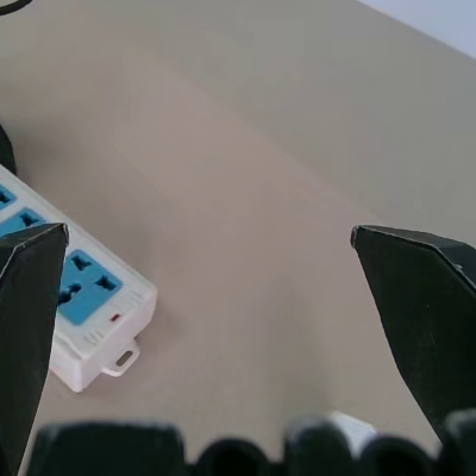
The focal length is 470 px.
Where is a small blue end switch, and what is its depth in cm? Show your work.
Pixel: (88, 285)
Edge pixels: (61, 312), (99, 265)
Size in the image = √((99 - 61)² + (312 - 265)²) = 60 px
Actual size ≈ 3.1 cm
Distance = focal length × actual size / size in the image = 470 × 3.1 / 60 = 24.3 cm
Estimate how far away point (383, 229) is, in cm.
9.6
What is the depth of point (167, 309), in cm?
27.1
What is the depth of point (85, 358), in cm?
20.6
